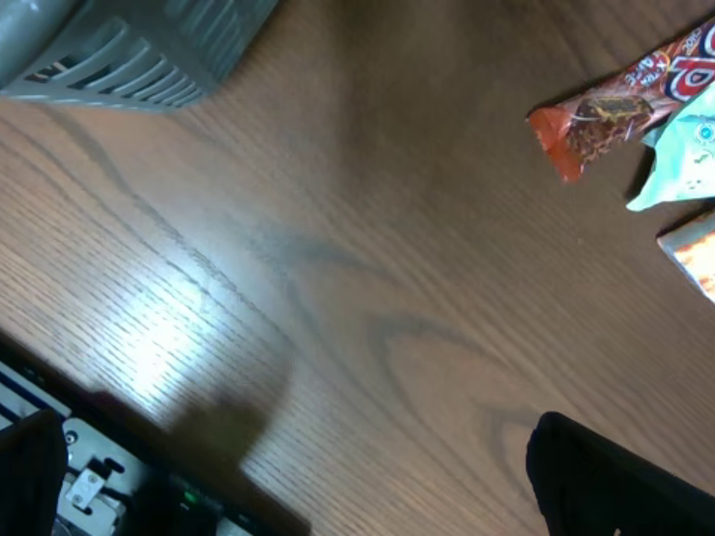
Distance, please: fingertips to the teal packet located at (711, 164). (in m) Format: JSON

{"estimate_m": 0.324}

